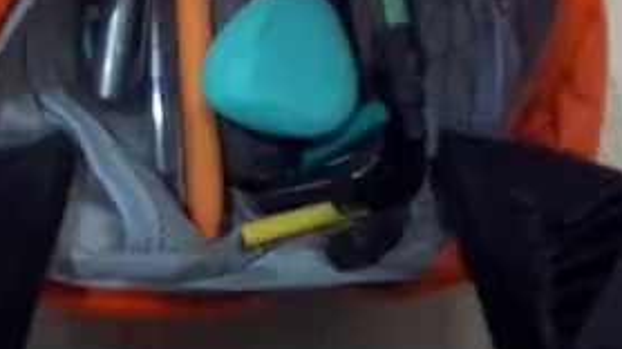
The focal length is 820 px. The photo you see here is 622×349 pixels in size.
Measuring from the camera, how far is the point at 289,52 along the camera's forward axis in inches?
8.47

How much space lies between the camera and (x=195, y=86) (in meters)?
0.229

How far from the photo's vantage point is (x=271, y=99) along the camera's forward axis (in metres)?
0.213

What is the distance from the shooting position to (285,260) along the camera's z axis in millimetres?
214

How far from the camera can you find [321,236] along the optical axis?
0.743ft

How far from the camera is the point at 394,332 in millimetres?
253

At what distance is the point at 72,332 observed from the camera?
0.252 m

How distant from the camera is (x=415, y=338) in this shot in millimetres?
253

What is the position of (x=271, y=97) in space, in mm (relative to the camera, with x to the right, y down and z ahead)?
(-10, -20, 213)

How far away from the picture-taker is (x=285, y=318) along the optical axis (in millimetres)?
253
